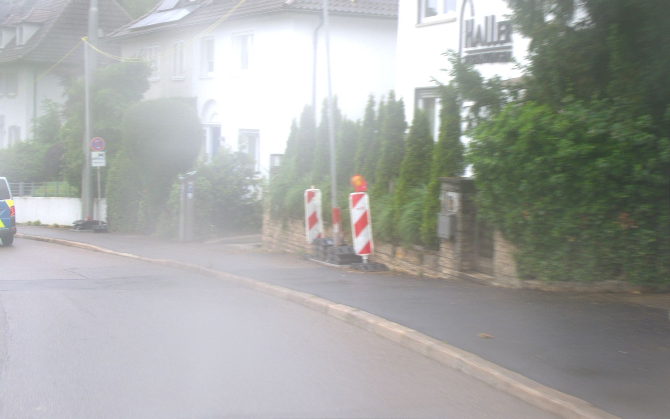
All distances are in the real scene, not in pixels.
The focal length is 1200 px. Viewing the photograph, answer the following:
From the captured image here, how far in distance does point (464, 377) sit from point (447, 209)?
7.97m

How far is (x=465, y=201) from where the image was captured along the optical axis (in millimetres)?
16917

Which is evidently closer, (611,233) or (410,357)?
(410,357)

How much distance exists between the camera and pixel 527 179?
48.2ft

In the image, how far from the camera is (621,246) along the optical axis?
46.7 ft

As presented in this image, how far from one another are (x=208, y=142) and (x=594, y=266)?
19.6 m

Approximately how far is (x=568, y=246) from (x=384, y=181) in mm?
6695

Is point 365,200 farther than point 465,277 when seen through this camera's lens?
Yes

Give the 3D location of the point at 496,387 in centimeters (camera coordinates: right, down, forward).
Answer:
(126, 139, 921)

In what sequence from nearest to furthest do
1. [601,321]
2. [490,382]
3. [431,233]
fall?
1. [490,382]
2. [601,321]
3. [431,233]

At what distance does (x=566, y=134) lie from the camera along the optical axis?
15234mm

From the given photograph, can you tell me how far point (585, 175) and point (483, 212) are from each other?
9.20 ft

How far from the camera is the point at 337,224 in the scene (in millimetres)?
21995

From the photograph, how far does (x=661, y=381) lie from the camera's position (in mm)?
9339

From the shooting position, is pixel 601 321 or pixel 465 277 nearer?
pixel 601 321

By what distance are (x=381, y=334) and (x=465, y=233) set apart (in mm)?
4463

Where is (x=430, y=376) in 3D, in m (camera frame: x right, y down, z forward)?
(0.86, 1.49, 10.51)

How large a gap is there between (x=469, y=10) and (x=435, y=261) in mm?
10122

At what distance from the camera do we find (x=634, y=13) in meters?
14.8

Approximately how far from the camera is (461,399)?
367 inches

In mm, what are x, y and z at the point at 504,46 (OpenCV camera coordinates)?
(3205, -2926, 22281)

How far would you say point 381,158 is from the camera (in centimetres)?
2100

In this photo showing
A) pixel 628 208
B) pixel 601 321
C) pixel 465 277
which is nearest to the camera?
pixel 601 321
